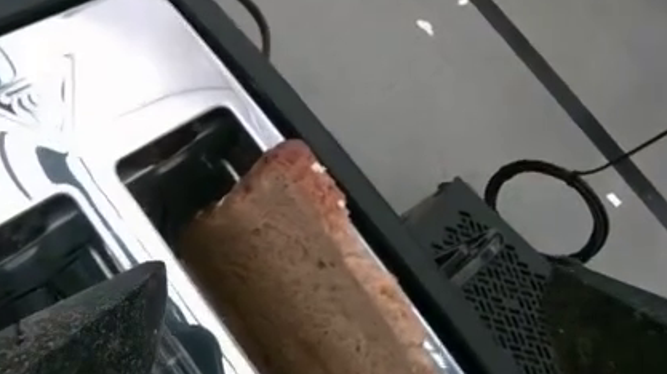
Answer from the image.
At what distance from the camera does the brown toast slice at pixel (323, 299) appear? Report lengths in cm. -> 12.2 cm.
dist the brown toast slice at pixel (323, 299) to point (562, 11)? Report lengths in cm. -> 180.0 cm.
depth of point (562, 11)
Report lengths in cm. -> 166.7 cm.
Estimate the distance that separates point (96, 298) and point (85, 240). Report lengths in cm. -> 5.1 cm.
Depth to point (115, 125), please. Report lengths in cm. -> 12.2 cm.
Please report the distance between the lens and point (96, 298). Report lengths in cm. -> 8.2 cm.
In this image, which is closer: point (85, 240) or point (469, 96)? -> Point (85, 240).
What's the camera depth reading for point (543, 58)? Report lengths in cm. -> 157.1 cm.
